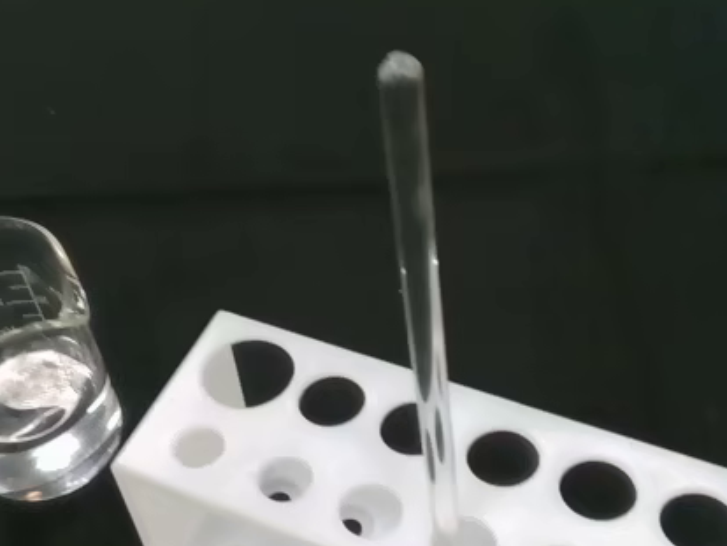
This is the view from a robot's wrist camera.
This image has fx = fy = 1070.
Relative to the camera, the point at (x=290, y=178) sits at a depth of 22 in.
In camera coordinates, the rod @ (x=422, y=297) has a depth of 9 in.
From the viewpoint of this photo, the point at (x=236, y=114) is 23 in away.
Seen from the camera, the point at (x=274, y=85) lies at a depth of 24 in.
